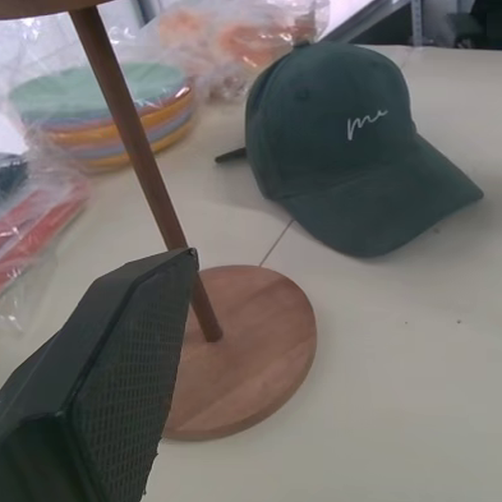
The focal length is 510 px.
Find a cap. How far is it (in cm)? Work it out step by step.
Position in the image: (349, 151)
Opposite edges: (271, 201), (411, 107)
Size in pixels = √((411 - 271)² + (201 - 107)²) = 169 px
Real size ≈ 16.1 cm
Depth = focal length · real size / size in pixels = 510 · 16.1 / 169 = 48.6 cm
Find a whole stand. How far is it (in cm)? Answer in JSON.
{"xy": [142, 153], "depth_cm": 25.2}
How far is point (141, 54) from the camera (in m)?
0.667
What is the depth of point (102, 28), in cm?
21.7
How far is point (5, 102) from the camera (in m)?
0.541
